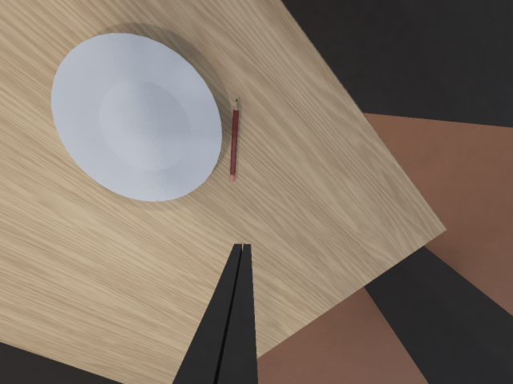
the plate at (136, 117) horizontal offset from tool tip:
166 millimetres to the left.
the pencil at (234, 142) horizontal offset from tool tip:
31 millimetres to the left.
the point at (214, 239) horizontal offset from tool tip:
77 millimetres to the left.
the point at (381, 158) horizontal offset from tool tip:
212 millimetres to the right.
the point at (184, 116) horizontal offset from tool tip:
100 millimetres to the left.
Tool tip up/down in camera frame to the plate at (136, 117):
Up.
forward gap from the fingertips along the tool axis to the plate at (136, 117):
209 millimetres.
